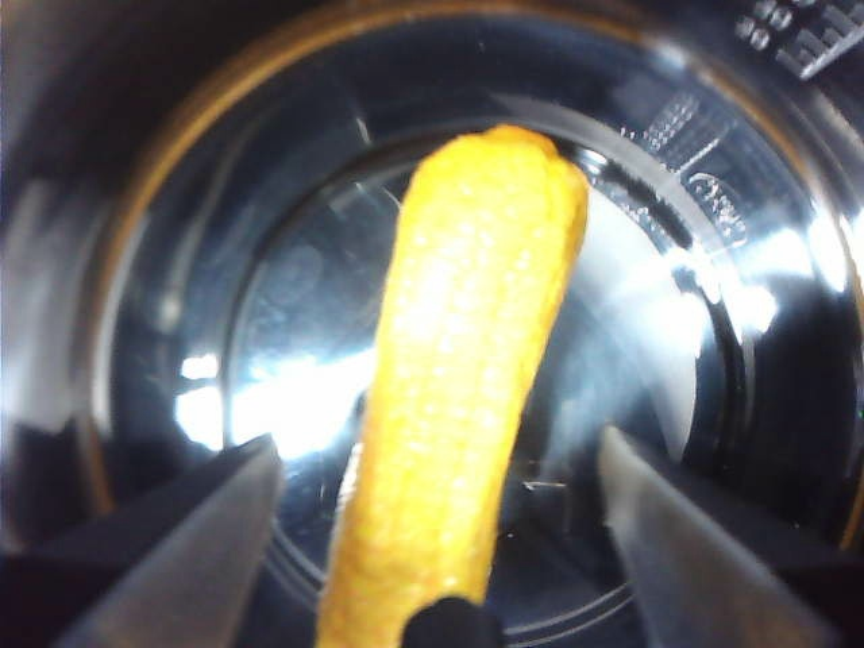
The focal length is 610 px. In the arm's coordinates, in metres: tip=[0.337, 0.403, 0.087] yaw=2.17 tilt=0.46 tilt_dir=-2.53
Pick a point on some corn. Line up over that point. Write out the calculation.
Corn: pixel (466, 366)
Where the gripper would land: (442, 439)
Offset right in the picture ≈ 0.004 m
Offset up in the picture ≈ 0.016 m
Picture right, in the arm's axes = (cos(yaw), sin(yaw)) = (cos(2.17), sin(2.17)) = (-0.564, 0.826)
Picture up, in the arm's axes = (-sin(yaw), cos(yaw)) = (-0.826, -0.564)
Move = offset right × picture right + offset up × picture up = 0.004 × (-0.564, 0.826) + 0.016 × (-0.826, -0.564) = (-0.015, -0.006) m
Target = tip + move = (0.337, 0.403) + (-0.015, -0.006) = (0.322, 0.397) m
Distance to move = √((-0.015)² + (-0.006)²) = 0.016 m
Already lined up (within 0.02 m)? 0.016 < 0.02, so yes
